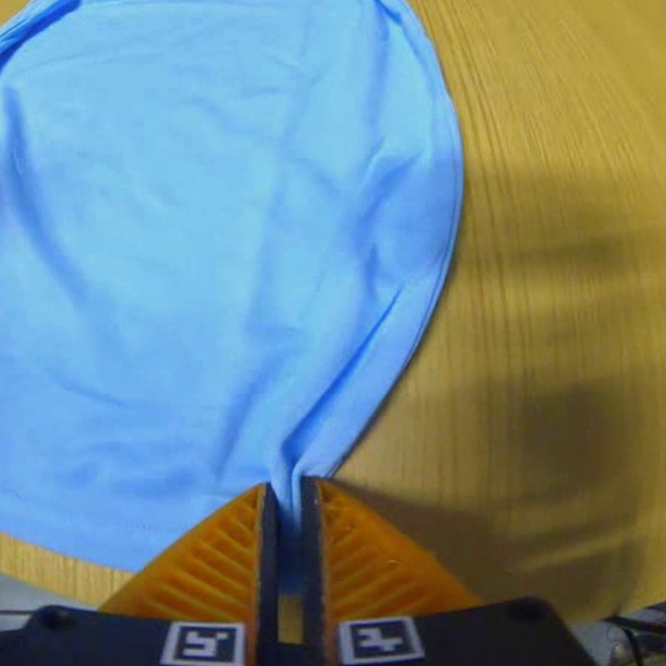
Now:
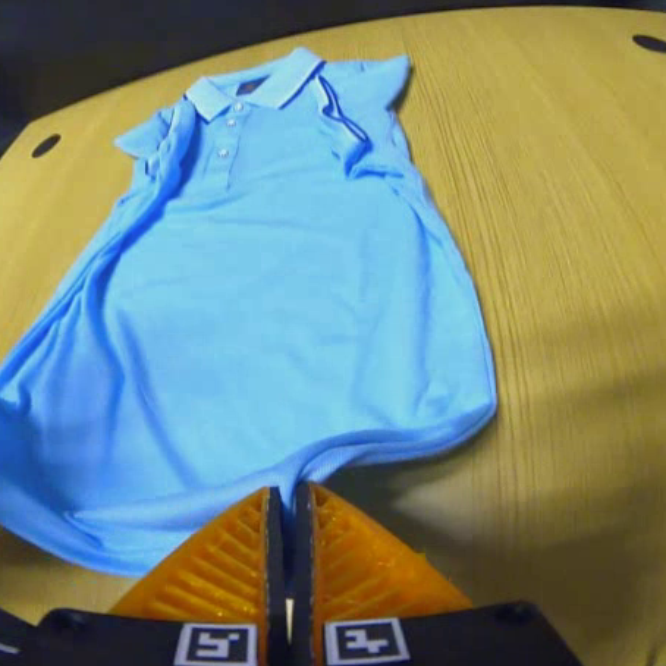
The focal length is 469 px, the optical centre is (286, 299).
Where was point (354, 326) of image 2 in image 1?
[290, 81]
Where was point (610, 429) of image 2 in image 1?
[617, 225]
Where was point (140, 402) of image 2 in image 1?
[8, 174]
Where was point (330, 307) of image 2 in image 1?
[262, 65]
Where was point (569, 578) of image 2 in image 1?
[592, 416]
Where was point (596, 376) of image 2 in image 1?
[592, 165]
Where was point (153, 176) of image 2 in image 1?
out of view
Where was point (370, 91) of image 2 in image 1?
out of view
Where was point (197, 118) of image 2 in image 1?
out of view
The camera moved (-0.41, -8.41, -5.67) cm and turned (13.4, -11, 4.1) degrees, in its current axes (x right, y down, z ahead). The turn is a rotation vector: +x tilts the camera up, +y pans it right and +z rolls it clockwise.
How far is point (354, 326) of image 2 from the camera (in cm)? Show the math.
Match in image 1: (290, 81)
Lens distortion: too large to triangulate
Estimated depth ≈ 26.8 cm
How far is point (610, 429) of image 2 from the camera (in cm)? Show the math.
Match in image 1: (617, 225)
Lens distortion: too large to triangulate
Estimated depth ≈ 18.5 cm
